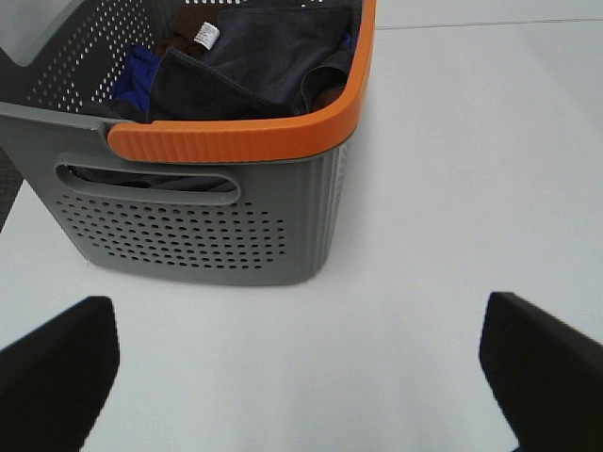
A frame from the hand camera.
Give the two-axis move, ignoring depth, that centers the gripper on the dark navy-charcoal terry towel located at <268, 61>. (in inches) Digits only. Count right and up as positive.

(-1.1, +1.5)

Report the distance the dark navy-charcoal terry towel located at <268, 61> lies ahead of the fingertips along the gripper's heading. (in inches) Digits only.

17.3

